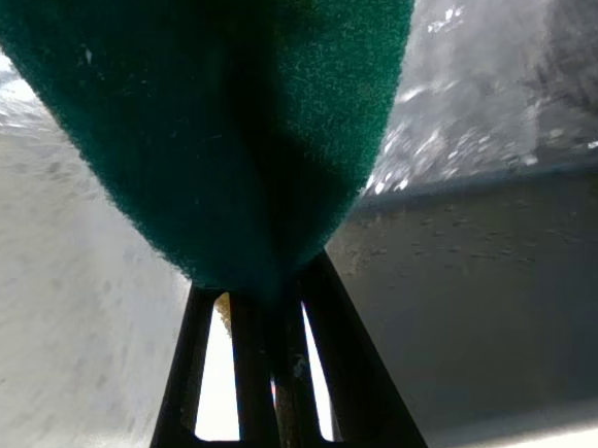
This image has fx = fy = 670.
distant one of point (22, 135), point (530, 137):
Point (530, 137)
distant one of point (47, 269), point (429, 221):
Point (429, 221)
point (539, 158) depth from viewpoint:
19 in
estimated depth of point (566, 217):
17 in
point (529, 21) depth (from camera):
18 in
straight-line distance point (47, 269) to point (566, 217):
12 in
